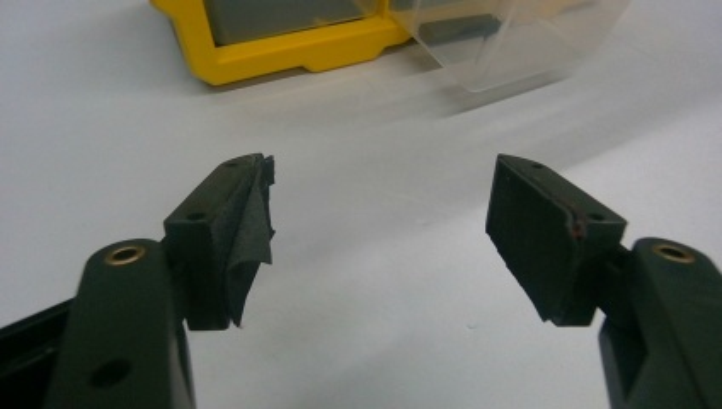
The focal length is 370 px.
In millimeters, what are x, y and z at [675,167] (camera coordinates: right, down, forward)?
(196, -23, 229)

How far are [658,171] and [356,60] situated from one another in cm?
20.9

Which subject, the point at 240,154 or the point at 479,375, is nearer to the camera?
the point at 479,375

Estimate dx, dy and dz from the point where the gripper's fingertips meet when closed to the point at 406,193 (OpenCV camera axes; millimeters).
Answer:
(20, -2, 93)

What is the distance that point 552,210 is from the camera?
0.084 meters

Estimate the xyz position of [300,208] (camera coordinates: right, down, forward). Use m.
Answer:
(-0.031, 0.002, 0.189)

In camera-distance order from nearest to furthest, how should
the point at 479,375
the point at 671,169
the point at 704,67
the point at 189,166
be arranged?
the point at 479,375 < the point at 189,166 < the point at 671,169 < the point at 704,67

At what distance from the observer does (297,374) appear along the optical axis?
0.467 feet

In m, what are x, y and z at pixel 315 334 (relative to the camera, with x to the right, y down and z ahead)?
(-0.019, 0.053, 0.152)

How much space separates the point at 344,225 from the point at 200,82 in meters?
0.148

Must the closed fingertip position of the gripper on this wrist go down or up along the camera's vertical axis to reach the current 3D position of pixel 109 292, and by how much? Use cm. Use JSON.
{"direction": "down", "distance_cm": 2.0}

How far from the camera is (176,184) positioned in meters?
0.193

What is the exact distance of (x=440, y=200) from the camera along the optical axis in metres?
0.200

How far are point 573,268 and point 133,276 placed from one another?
0.087 metres

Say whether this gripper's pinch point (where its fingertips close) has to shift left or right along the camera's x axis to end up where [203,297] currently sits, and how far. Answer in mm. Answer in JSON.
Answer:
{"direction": "left", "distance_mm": 38}

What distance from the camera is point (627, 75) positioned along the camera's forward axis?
11.47 inches

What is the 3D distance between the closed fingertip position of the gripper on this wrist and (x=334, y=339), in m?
0.076

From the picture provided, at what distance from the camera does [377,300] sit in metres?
0.163

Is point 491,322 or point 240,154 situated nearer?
point 491,322

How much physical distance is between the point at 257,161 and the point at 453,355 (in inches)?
4.33

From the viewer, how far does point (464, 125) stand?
23.9cm

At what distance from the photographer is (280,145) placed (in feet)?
0.707

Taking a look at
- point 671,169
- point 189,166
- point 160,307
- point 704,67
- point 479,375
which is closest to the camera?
point 160,307

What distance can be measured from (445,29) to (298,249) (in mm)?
155

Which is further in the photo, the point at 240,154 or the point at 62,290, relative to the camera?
the point at 240,154

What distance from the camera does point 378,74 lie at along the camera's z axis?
0.267 meters

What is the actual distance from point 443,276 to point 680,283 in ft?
0.365
